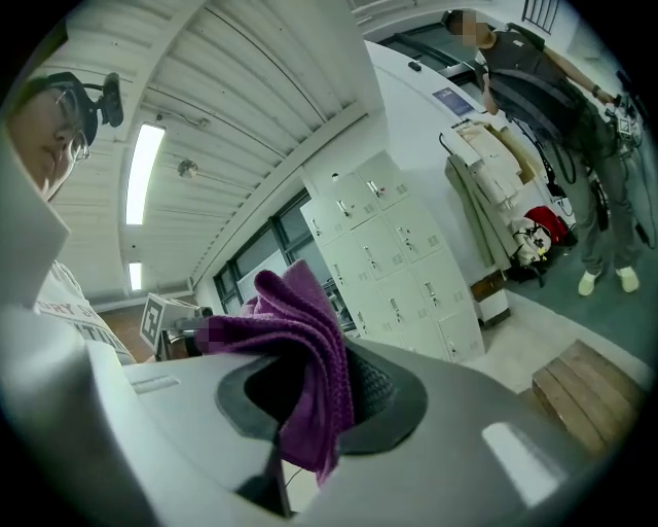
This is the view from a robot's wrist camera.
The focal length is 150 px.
> What is the distance between the camera and pixel (452, 140), in cm?
95.9 cm
> How far is pixel (328, 236) away from pixel (300, 255), in cm?
123.9 cm
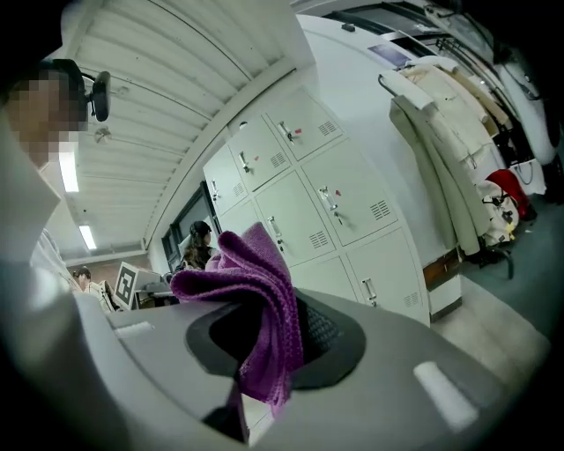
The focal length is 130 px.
> What is the distance between the camera and pixel (188, 117), in cm?
121.9 cm
> How far is pixel (296, 124) away from pixel (364, 187), in cm?
47.0 cm
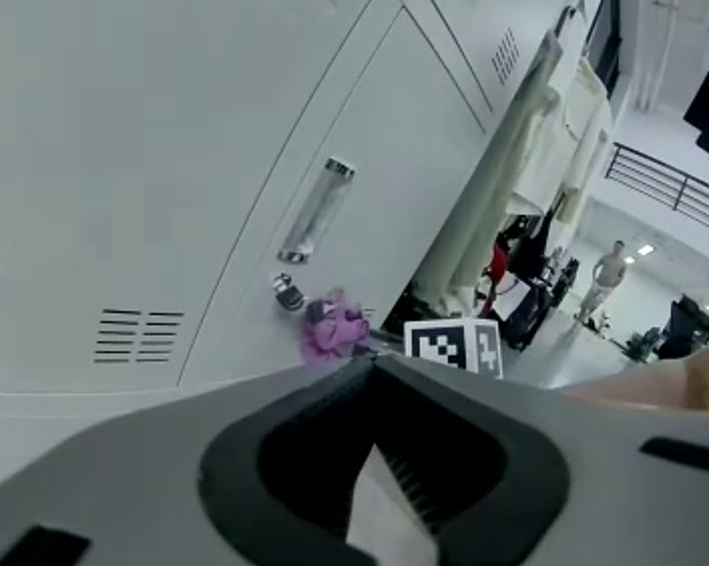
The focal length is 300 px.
> What is the distance between the camera and pixel (326, 107), in cm?
20.8 cm
> How far is pixel (121, 107) away from pixel (113, 99), in cm?
0.6 cm
